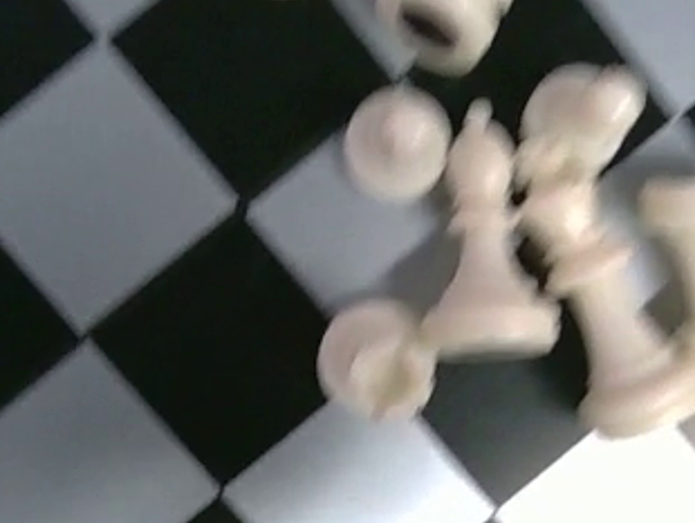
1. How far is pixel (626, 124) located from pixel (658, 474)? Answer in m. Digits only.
0.058
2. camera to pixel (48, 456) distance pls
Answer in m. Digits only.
0.139
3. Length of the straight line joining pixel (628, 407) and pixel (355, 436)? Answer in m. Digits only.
0.043
